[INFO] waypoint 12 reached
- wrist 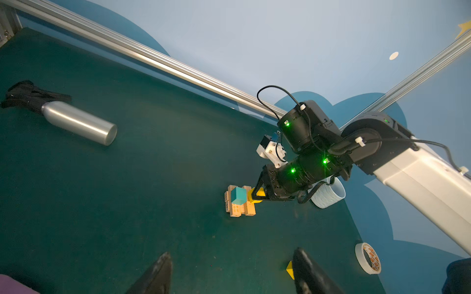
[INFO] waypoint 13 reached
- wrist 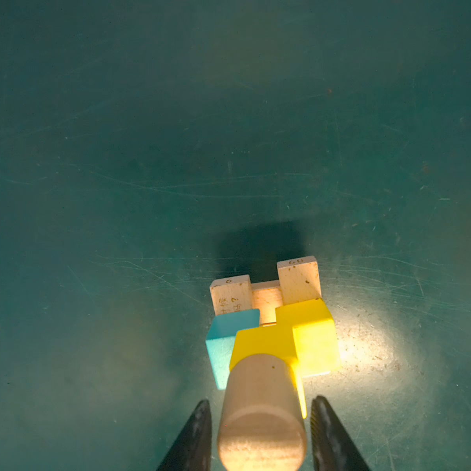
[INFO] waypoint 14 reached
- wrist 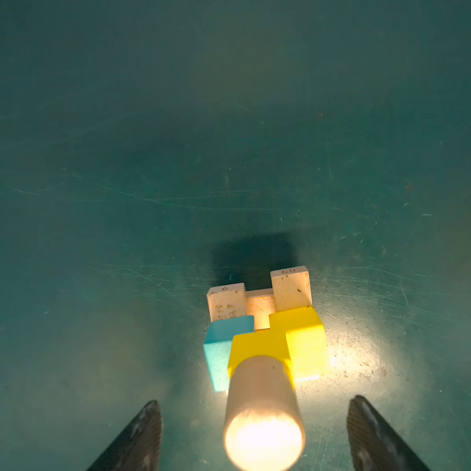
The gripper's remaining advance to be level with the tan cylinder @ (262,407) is 0.7 cm.
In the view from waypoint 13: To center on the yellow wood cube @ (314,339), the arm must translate right.
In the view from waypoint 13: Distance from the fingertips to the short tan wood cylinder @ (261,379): 1.3 cm.
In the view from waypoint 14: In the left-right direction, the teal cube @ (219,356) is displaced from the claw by 1.8 cm to the left.
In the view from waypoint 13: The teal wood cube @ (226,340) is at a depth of 14.2 cm.
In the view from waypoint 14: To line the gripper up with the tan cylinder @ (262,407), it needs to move 0.5 cm to the right.
